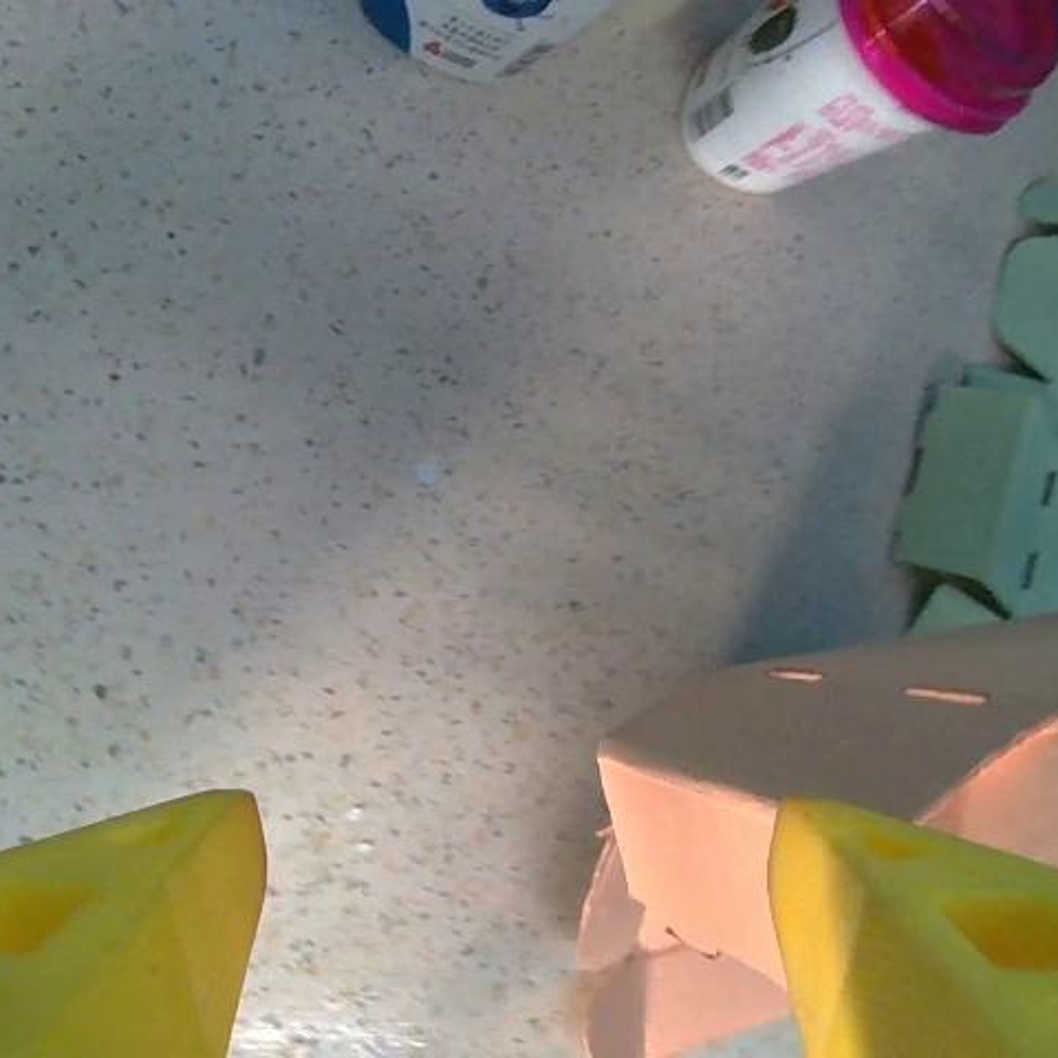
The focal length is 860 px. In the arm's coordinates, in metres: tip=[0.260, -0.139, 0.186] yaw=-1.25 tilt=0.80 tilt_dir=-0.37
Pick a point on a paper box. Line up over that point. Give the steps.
Paper box: at (1045, 739)
Where the gripper would land: (175, 709)
Error right in the picture ≈ 0.100 m
Error up in the picture ≈ 0.005 m (measured in the arm's xy plane; from this camera angle, the point appears below the landing spot)
Picture right, in the arm's axes = (cos(yaw), sin(yaw)) = (cos(-1.25), sin(-1.25)) = (0.315, -0.949)
Picture up, in the arm's axes = (-sin(yaw), cos(yaw)) = (0.949, 0.315)
Move = error right × picture right + error up × picture up = 0.100 × (0.315, -0.949) + 0.005 × (0.949, 0.315) = (0.036, -0.093) m
Goal = tip + move = (0.260, -0.139) + (0.036, -0.093) = (0.296, -0.232) m
Distance to move = √(0.036² + (-0.093)²) = 0.100 m
Lined up to begin with (within 0.02 m)? 0.100 ≥ 0.02, so no
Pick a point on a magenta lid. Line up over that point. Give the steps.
Magenta lid: at (962, 65)
Where the gripper would land: (175, 709)
Error right in the picture ≈ 0.207 m
Error up in the picture ≈ 0.204 m
Picture right, in the arm's axes = (cos(yaw), sin(yaw)) = (cos(-1.25), sin(-1.25)) = (0.315, -0.949)
Picture up, in the arm's axes = (-sin(yaw), cos(yaw)) = (0.949, 0.315)
Move = error right × picture right + error up × picture up = 0.207 × (0.315, -0.949) + 0.204 × (0.949, 0.315) = (0.259, -0.132) m
Goal = tip + move = (0.260, -0.139) + (0.259, -0.132) = (0.519, -0.271) m
Distance to move = √(0.259² + (-0.132)²) = 0.291 m
Lined up to begin with (within 0.02 m)? 0.291 ≥ 0.02, so no
